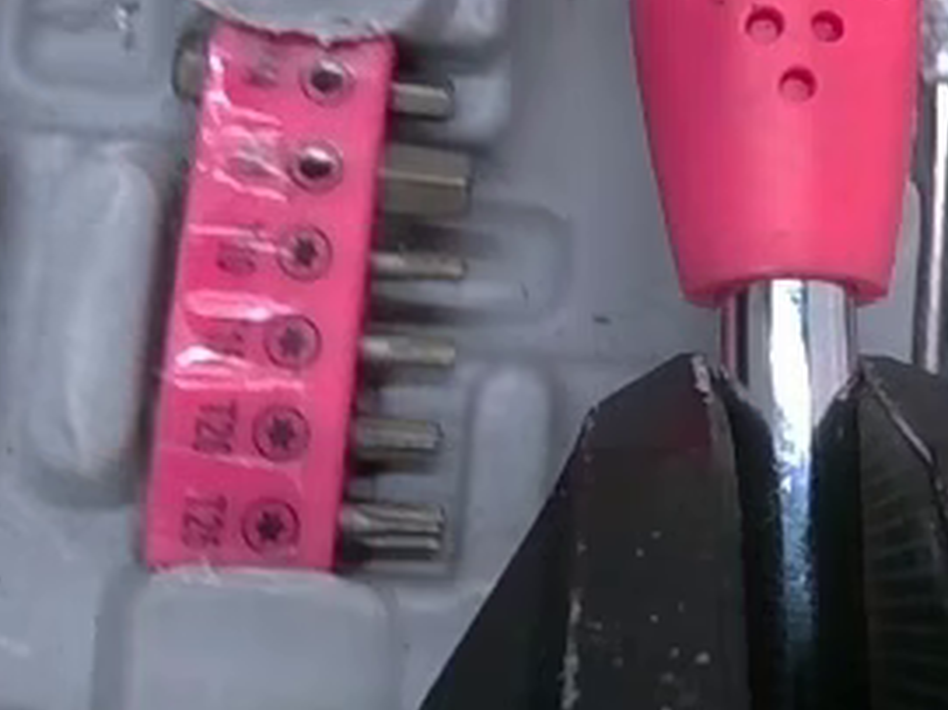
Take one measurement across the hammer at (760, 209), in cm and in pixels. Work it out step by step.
True span ~ 1.7 cm
Endpoints: (666, 209), (900, 209)
Span in pixels = 900 - 666 = 234 px
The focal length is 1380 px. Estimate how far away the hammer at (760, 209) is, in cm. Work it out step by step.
Depth = focal length * true span / span in pixels = 1380 * 1.7 / 234 = 10.0 cm
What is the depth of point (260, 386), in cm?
11.6
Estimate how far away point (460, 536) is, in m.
0.12
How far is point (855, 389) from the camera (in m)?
0.09
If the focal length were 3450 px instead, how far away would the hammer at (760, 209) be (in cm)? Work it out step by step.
Depth = focal length * true span / span in pixels = 3450 * 1.7 / 234 = 25.1 cm
